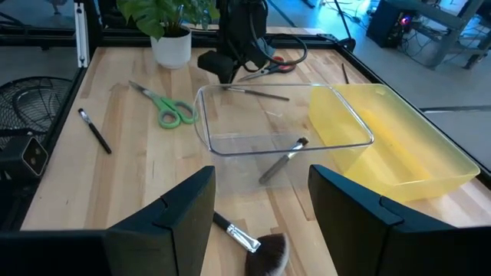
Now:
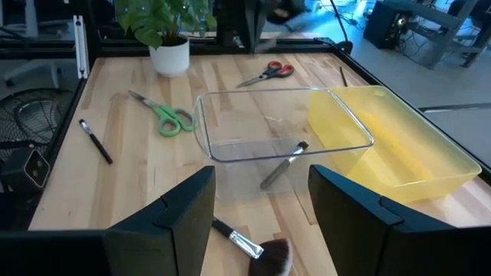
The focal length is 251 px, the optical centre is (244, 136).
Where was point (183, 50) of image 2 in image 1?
[185, 42]
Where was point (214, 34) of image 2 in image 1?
[216, 26]
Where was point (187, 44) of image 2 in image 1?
[189, 35]
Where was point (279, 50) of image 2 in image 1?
[281, 45]
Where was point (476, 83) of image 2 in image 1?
[476, 85]
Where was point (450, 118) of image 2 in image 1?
[452, 119]
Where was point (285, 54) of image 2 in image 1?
[287, 49]
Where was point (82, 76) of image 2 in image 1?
[82, 65]
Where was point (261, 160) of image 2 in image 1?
[261, 155]
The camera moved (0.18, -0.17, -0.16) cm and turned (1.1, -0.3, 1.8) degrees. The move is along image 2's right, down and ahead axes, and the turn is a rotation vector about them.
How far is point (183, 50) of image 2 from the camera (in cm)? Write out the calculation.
Same point in image 1: (185, 42)
Lens distortion: small
With the camera's turn undone = (185, 42) rotated by (-1.1, 0.3, -1.8) degrees = (184, 49)
Parallax in x = 184 - 183 = 1 px, too small to triangulate
Depth ~ 58.9 cm
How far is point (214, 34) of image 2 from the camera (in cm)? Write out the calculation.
Same point in image 1: (216, 26)
Lens distortion: small
With the camera's turn undone = (216, 26) rotated by (-1.1, 0.3, -1.8) degrees = (214, 33)
Parallax in y = 33 - 34 = -1 px, too small to triangulate
Depth ~ 78.6 cm
